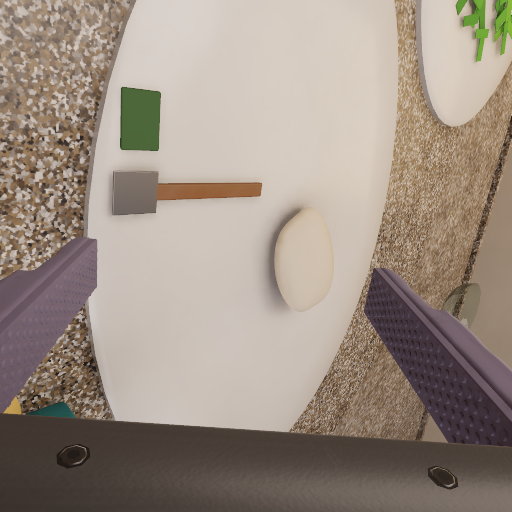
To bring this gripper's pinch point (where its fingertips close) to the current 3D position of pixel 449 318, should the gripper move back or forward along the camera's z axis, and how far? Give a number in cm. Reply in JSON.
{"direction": "back", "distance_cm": 4.7}

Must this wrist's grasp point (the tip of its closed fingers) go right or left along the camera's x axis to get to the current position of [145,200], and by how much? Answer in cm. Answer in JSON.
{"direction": "left", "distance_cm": 12.9}

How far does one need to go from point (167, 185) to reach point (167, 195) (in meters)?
0.013

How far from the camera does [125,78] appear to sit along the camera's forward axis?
49.4 centimetres

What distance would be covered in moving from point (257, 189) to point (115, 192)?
0.759 feet

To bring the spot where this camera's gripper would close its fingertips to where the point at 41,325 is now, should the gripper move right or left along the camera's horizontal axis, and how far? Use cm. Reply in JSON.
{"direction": "left", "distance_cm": 6.0}

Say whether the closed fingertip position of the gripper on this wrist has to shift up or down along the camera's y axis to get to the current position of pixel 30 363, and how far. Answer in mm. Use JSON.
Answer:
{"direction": "down", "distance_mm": 23}

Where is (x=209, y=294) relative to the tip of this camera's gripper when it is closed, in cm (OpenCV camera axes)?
(-6.4, 5.0, 47.8)

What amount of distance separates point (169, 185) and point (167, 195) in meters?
0.013

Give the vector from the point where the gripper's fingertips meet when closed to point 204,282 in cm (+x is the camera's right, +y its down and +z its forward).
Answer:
(-7.0, 3.1, 46.2)

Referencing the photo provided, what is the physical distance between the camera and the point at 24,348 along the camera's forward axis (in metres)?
0.130

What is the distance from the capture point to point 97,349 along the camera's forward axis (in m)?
0.589

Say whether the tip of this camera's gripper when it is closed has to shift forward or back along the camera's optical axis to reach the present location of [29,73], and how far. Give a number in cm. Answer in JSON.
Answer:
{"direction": "forward", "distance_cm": 23.8}

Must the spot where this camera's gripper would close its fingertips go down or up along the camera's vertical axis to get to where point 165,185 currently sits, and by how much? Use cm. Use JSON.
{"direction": "up", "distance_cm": 10.0}

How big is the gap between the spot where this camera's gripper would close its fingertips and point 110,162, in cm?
36.5

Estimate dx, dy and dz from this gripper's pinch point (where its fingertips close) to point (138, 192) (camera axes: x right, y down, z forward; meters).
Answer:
(-0.135, -0.088, 0.329)

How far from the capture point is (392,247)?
110.5 centimetres

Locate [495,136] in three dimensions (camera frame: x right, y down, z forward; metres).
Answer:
(0.729, -0.364, 1.334)

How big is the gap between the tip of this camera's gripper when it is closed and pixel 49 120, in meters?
0.374

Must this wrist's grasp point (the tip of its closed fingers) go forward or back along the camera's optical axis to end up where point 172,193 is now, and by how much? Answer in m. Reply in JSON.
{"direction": "forward", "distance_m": 0.363}
